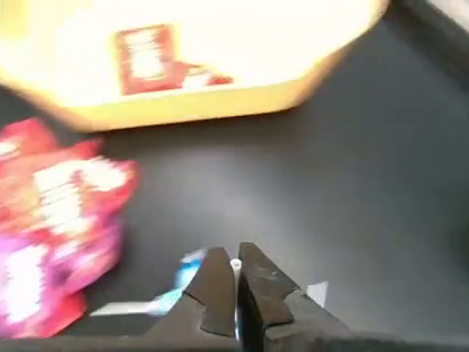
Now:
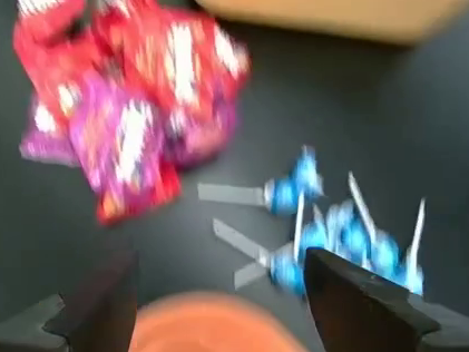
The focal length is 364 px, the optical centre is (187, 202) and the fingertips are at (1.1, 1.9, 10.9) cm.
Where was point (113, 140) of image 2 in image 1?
[5, 287]
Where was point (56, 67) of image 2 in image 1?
out of view
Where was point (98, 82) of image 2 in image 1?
out of view
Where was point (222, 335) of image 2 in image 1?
out of view
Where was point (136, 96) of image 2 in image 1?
[24, 238]
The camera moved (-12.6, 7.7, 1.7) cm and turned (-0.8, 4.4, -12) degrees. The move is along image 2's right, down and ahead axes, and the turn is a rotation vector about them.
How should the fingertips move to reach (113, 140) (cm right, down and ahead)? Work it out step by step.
Same point in image 1: (5, 287)
Lens distortion: small
Without the rotation = (5, 287) rotated by (0.8, -4.4, 12) degrees = (-45, 241)
Parallax in x = -45 − 113 = -158 px
Pixels from centre = -45 − 187 = -232 px
Depth = (focal length × move right − pixels from centre × move ahead) / parallax = (364 × (-12.6) − (-232) × 1.7) / (-158) = (-4586.4 − (-394.4)) / (-158) = -4192 / (-158) = 26.5 cm
Right of the camera = (x − centre x) × depth / focal length = (113 − 187) × 26.5 / 364 = -5.4 cm
Down from the camera = (y − centre y) × depth / focal length = (140 − 202) × 26.5 / 364 = -4.5 cm
From the fingertips = (right, down, depth) − fingertips = (-5.4, -4.5, 26.5) − (1.1, 1.9, 10.9) = (-6.5, -6.4, 15.6) cm
Would closing now pinch that exact spot? no
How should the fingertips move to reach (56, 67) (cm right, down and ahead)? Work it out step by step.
Same point in image 1: out of view, so can't triangulate
Estimated depth ≈ 29.5 cm
Right of the camera ≈ -10.7 cm
Down from the camera ≈ -11.1 cm
From the fingertips = (right, down, depth) − fingertips = (-10.7, -11.1, 29.5) − (1.1, 1.9, 10.9) = (-11.8, -13.0, 18.6) cm
Would closing now pinch that exact spot? no
